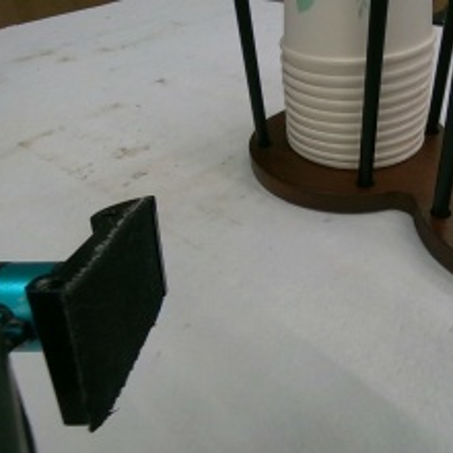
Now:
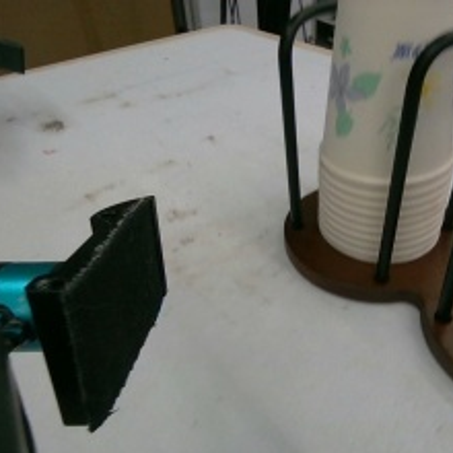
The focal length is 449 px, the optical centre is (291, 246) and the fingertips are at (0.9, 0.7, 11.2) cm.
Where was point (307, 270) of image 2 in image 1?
[280, 187]
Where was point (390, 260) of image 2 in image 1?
[372, 164]
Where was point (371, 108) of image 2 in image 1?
out of view
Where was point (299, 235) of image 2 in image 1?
[267, 153]
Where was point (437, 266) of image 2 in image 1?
[427, 167]
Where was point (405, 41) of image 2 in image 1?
out of view
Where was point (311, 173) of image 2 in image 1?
[277, 98]
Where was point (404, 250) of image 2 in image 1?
[388, 149]
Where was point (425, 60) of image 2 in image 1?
out of view
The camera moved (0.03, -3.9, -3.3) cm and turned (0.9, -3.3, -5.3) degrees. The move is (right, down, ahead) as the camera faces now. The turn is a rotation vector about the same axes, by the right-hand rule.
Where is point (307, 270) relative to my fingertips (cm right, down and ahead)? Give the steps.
Match in image 1: (280, 187)
Lens distortion: small
With the camera's turn undone = (280, 187) rotated by (-0.9, 3.3, 5.3) degrees = (311, 195)
Parallax in y = 195 − 270 = -75 px
Pixels from centre = 195 − 246 = -51 px
Depth = (focal length × move down − pixels from centre × move ahead) / parallax = (449 × (-3.9) − (-51) × (-3.3)) / (-75) = (-1751.1 − 168.3) / (-75) = -1919.4 / (-75) = 25.6 cm
Right of the camera = (x − centre x) × depth / focal length = (307 − 291) × 25.6 / 449 = 0.9 cm
Down from the camera = (y − centre y) × depth / focal length = (270 − 246) × 25.6 / 449 = 1.4 cm
Offset = (right, down, depth) − fingertips = (0.9, 1.4, 25.6) − (0.9, 0.7, 11.2) = (0.0, 0.7, 14.4) cm
Between the fingers? no
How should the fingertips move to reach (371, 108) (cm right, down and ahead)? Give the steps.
Match in image 1: out of view, so can't triangulate
Depth ≈ 19.8 cm
Right of the camera = (x − centre x) × depth / focal length = (371 − 291) × 19.8 / 449 = 3.5 cm
Down from the camera = (y − centre y) × depth / focal length = (108 − 246) × 19.8 / 449 = -6.1 cm
Offset = (right, down, depth) − fingertips = (3.5, -6.1, 19.8) − (0.9, 0.7, 11.2) = (2.6, -6.8, 8.6) cm
Between the fingers? no
